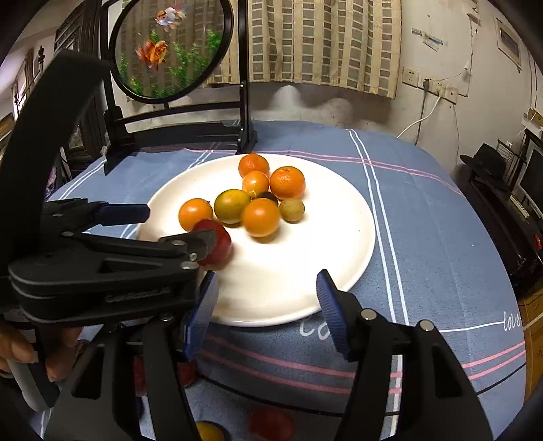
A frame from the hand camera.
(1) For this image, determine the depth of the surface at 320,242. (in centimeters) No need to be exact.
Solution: 21 cm.
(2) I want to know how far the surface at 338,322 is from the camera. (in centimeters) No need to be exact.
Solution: 8 cm.
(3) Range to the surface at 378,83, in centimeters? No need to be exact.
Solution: 63 cm.
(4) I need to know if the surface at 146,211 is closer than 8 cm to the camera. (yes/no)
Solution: No.
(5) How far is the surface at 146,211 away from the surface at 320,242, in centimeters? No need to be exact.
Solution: 18 cm.
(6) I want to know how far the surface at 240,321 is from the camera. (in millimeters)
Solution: 125 mm.
